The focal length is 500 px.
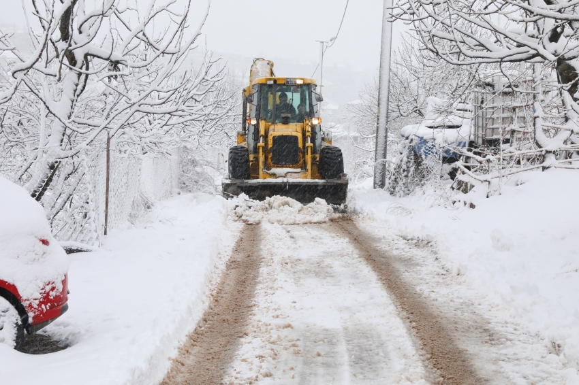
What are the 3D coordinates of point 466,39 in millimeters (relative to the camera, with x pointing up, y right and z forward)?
(2020, 2335, 6602)

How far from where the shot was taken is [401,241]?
28.3 feet

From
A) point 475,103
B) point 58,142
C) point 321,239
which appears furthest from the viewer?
point 475,103

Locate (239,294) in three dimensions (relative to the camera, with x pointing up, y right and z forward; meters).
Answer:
(-1.20, -0.59, 5.91)

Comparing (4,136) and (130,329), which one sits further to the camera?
(4,136)

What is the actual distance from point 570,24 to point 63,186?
700 centimetres

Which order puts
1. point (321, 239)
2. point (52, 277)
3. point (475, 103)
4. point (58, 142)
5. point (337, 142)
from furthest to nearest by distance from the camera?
point (337, 142) > point (475, 103) > point (321, 239) > point (58, 142) > point (52, 277)

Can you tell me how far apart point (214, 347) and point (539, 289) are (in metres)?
3.41

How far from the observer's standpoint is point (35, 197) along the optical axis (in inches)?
277

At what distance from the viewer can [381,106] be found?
574 inches

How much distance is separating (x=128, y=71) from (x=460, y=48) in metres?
3.88

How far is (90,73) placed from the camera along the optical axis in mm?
5781

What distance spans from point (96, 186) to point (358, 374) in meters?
5.34

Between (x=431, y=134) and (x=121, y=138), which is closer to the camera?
(x=121, y=138)

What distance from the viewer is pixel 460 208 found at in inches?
384

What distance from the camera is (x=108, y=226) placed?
8.23 metres

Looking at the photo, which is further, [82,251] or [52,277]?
[82,251]

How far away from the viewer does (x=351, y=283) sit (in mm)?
6211

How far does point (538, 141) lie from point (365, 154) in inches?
981

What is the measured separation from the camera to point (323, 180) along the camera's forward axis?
12141mm

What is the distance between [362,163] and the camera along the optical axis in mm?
24750

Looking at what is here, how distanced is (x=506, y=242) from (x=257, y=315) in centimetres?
363

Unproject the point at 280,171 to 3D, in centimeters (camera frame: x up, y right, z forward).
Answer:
(54, -24, 1308)
